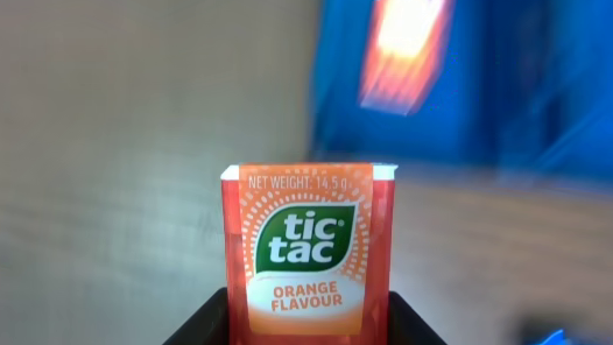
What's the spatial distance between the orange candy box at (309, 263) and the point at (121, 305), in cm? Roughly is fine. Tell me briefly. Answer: That's roughly 17 centimetres.
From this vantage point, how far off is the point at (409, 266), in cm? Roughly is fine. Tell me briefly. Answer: Maybe 21 centimetres.
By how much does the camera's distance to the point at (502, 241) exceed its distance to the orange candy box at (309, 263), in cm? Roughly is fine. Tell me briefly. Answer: Looks like 14 centimetres.
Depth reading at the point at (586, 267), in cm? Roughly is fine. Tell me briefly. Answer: The depth is 22 centimetres.
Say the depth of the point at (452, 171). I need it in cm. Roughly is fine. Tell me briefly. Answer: I'd say 22 centimetres.
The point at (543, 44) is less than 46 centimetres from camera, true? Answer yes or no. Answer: yes
